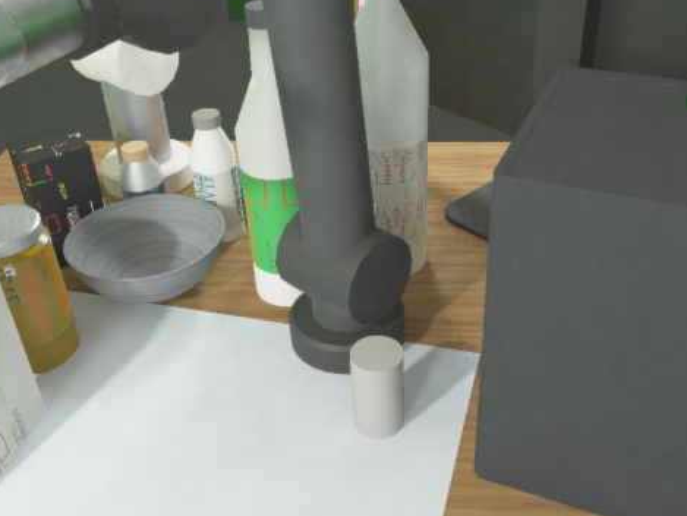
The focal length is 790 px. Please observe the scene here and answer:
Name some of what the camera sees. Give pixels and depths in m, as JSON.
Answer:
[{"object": "bottle", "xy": [216, 170], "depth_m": 0.881}, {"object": "bowl", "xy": [145, 247], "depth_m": 0.908}, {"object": "cylinder", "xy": [378, 386], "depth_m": 0.634}]

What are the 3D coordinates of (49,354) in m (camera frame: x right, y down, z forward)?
(-0.275, 0.090, 0.746)

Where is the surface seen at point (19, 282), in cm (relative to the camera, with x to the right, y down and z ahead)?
(-28.2, 2.1, 69.6)

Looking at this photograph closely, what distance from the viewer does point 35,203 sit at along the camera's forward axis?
33.48 inches

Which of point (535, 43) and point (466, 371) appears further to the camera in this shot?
point (535, 43)

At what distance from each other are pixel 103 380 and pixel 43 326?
74 mm

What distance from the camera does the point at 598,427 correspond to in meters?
0.550

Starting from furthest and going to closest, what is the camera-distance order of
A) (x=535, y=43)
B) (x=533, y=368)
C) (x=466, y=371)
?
(x=535, y=43) > (x=466, y=371) > (x=533, y=368)

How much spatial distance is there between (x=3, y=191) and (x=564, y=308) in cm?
82.0

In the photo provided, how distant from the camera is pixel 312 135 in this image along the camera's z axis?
0.610 meters

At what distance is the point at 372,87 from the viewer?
0.733 m

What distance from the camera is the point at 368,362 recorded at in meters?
0.634

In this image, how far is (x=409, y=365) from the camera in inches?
29.20

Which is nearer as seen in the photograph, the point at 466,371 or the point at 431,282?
the point at 466,371

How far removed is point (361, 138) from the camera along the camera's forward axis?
2.065 ft

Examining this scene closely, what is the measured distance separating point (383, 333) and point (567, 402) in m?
0.217

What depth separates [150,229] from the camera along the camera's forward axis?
912 millimetres

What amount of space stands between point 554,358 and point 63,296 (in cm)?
45.7
